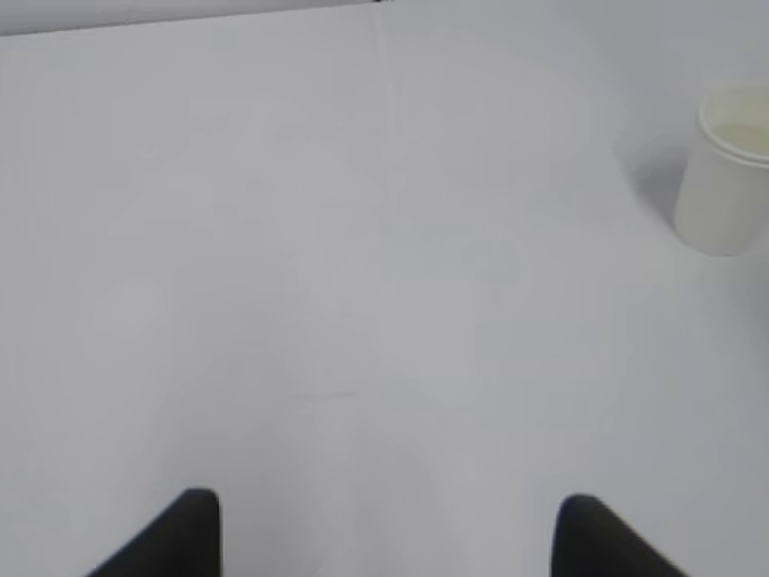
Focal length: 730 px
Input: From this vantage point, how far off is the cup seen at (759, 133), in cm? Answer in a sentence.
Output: The depth at the cup seen at (759, 133) is 44.1 centimeters.
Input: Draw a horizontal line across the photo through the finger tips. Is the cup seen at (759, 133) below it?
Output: No.
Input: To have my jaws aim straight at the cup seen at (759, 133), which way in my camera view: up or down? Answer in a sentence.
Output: From the wrist cam's viewpoint, getting the tool on the cup seen at (759, 133) means going up.
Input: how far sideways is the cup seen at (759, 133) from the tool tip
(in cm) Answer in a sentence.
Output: The horizontal offset in the image from the tool tip to the cup seen at (759, 133) is 22.3 centimeters right.
